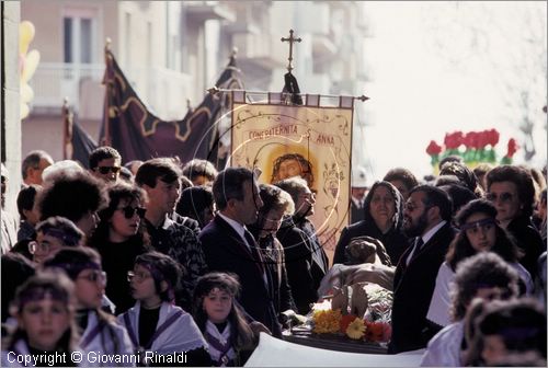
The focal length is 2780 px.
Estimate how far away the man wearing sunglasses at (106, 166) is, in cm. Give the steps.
Edge pixels: (106, 145), (106, 182)
Real span ≈ 23.0 cm
Span in the image = 182 − 145 = 37 px
Depth = focal length × real span / span in the image = 2780 × 23.0 / 37 = 1728.1 cm
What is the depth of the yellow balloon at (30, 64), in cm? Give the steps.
Edge pixels: (35, 49), (21, 80)
Real span ≈ 35.7 cm
Span in the image = √((35 − 21)² + (80 − 49)²) = 34 px
Depth = focal length × real span / span in the image = 2780 × 35.7 / 34 = 2919.0 cm
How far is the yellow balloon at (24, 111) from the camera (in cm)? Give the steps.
Edge pixels: (22, 103), (22, 120)
Real span ≈ 16.9 cm
Span in the image = 120 − 103 = 17 px
Depth = focal length × real span / span in the image = 2780 × 16.9 / 17 = 2763.6 cm
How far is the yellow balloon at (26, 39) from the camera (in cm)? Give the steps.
Edge pixels: (27, 20), (26, 53)
Real span ≈ 34.1 cm
Span in the image = √((27 − 26)² + (53 − 20)²) = 33 px
Depth = focal length × real span / span in the image = 2780 × 34.1 / 33 = 2872.7 cm
